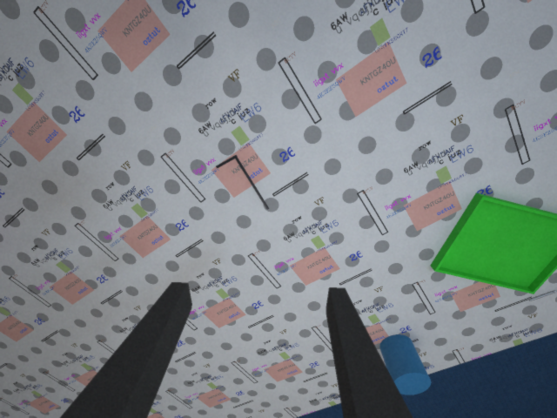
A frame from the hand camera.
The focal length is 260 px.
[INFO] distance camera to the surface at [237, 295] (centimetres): 35.6
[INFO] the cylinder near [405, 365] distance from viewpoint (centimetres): 33.6
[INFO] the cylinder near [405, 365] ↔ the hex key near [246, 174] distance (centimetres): 32.0
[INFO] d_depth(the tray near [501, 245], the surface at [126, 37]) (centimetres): 7.2
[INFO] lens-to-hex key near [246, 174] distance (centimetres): 27.6
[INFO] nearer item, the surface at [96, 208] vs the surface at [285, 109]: surface at [285, 109]
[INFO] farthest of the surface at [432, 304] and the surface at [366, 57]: surface at [432, 304]
